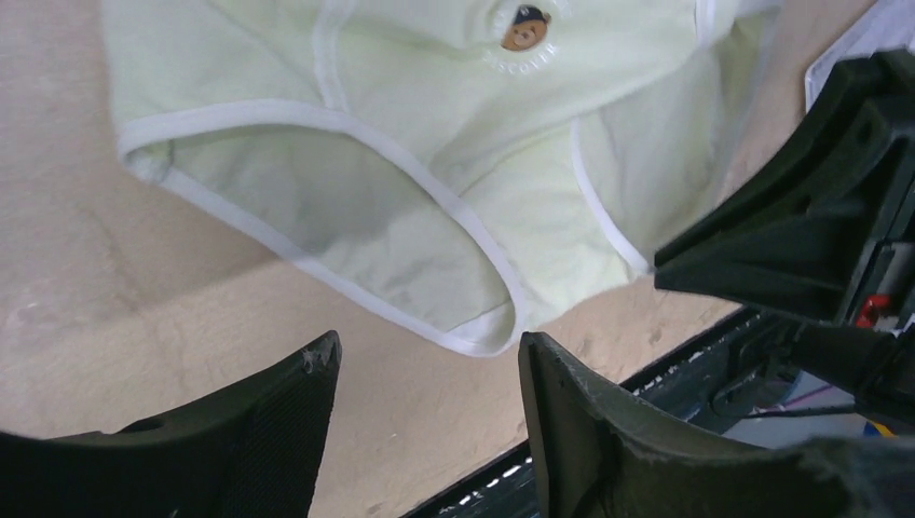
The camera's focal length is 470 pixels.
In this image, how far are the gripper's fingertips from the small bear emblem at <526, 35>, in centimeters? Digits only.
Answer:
13.6
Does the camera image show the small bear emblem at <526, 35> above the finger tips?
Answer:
yes
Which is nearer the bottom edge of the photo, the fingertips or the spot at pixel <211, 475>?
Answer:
the spot at pixel <211, 475>
